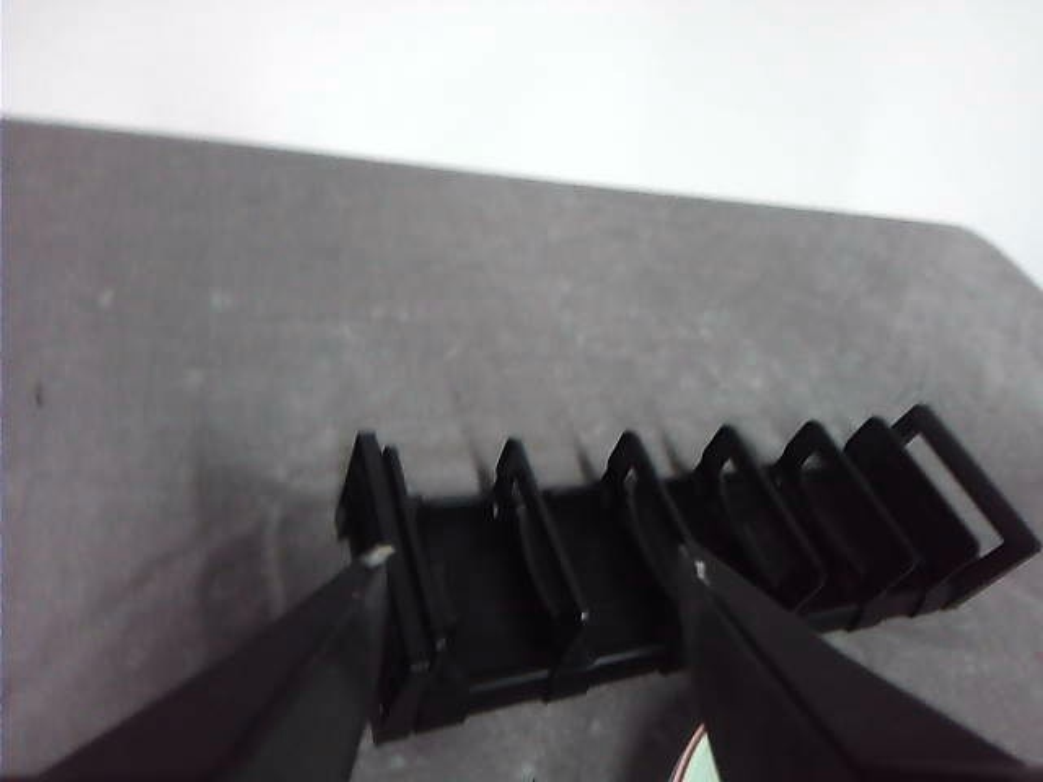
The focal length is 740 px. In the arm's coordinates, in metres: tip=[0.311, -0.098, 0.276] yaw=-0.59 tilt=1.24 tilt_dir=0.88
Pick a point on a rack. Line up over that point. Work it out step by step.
Rack: pixel (652, 556)
Where the gripper would land: below the picture
Gap right in the picture ≈ 0.130 m
Gap up in the picture ≈ 0.182 m
Picture right, in the arm's axes = (cos(yaw), sin(yaw)) = (cos(-0.59), sin(-0.59)) = (0.831, -0.556)
Picture up, in the arm's axes = (-sin(yaw), cos(yaw)) = (0.556, 0.831)
Move = gap right · picture right + gap up · picture up = 0.130 · (0.831, -0.556) + 0.182 · (0.556, 0.831) = (0.209, 0.079) m
Goal = tip + move = (0.311, -0.098) + (0.209, 0.079) = (0.520, -0.019) m
Length of the move = √(0.209² + 0.079²) = 0.223 m
Lined up to begin with (within 0.02 m)? 0.223 ≥ 0.02, so no
